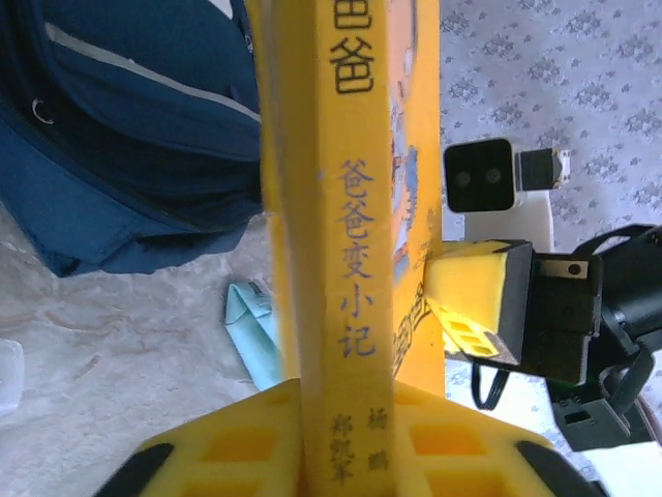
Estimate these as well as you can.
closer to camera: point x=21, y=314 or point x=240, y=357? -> It looks like point x=21, y=314 is nearer.
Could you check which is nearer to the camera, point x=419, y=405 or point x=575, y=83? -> Point x=419, y=405.
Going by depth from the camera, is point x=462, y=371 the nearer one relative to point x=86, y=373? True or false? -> False.
